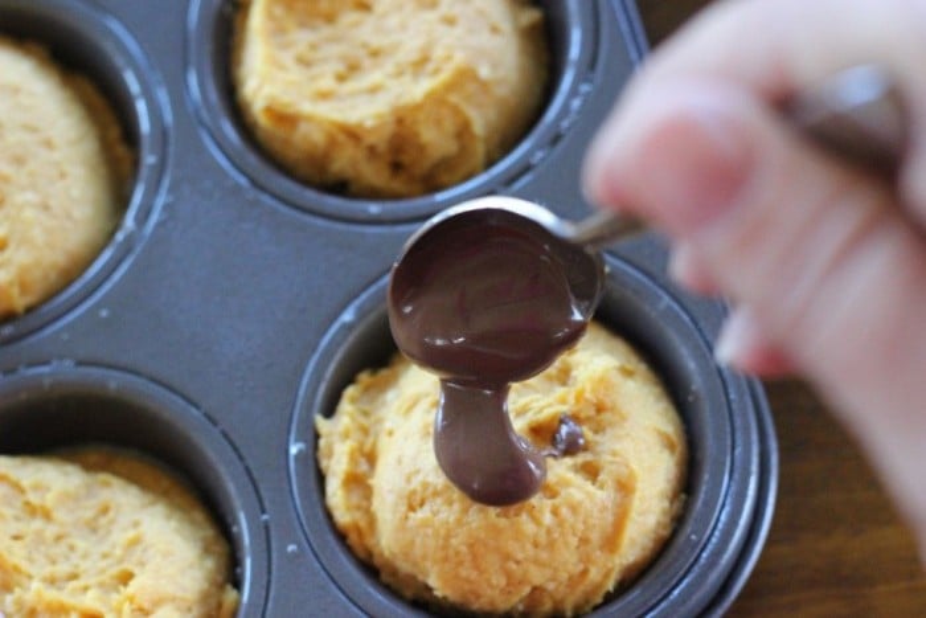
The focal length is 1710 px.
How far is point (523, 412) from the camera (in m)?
0.280
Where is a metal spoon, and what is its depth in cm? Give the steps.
Position in the image: (554, 285)
Edges: (431, 368), (880, 70)
Span in the image = √((880 - 431)² + (368 - 70)²) = 539 px
Physical span ≈ 7.8 cm
Distance from the camera = focal length × physical span / span in the image = 1710 × 7.8 / 539 = 24.7 cm
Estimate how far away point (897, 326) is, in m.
0.165
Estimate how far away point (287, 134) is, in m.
0.319
